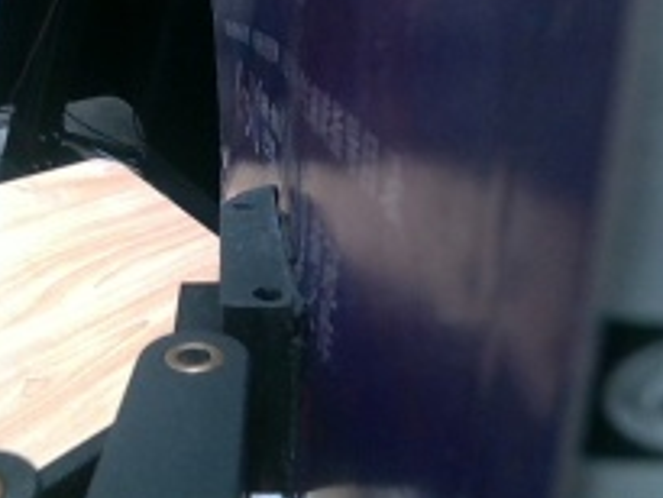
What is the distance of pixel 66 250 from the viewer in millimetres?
521

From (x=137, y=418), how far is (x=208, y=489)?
0.038 feet

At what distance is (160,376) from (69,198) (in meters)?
0.545

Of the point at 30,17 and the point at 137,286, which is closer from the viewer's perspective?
the point at 137,286

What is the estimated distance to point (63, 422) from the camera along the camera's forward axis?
40.1 cm

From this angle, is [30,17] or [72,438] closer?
[72,438]

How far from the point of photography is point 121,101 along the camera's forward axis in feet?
5.918

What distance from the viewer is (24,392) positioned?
40.5 cm

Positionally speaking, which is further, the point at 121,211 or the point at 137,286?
the point at 121,211

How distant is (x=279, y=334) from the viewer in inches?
3.58

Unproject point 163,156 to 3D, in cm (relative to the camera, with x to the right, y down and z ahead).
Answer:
(-42.1, -22.9, 169.7)

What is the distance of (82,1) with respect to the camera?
4.571ft

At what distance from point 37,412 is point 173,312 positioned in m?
0.141

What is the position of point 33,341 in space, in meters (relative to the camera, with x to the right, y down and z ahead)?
(-0.194, 0.060, 0.438)

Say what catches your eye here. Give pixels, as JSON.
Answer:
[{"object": "purple cover", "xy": [425, 221]}]

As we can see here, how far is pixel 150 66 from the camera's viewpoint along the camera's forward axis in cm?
162.8

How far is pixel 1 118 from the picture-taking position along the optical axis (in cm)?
174.8

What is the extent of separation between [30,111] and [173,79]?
33.5 centimetres
